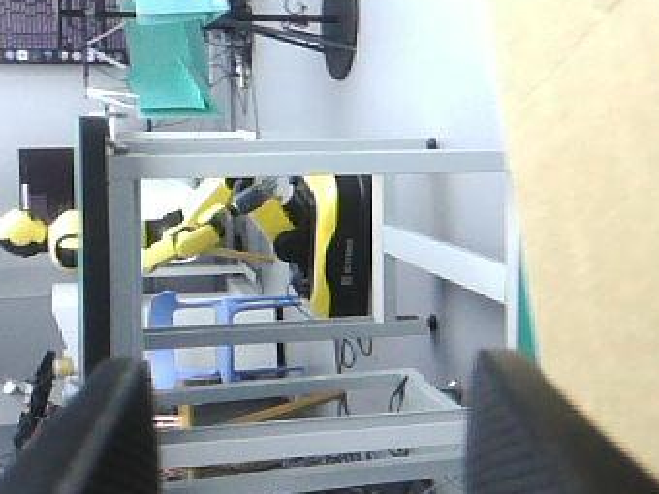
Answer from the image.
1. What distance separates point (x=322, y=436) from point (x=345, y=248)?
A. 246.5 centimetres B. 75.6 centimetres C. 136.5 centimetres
B
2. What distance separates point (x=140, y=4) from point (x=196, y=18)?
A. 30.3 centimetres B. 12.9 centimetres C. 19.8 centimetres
C
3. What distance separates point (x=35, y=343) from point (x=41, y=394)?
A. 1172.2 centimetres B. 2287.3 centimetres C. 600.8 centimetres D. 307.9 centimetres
D
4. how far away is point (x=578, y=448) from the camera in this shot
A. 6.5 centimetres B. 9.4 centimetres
B
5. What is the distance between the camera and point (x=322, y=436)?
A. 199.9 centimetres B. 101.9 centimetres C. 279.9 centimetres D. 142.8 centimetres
A
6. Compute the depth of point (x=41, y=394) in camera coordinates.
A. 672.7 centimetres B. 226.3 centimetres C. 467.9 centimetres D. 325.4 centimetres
B
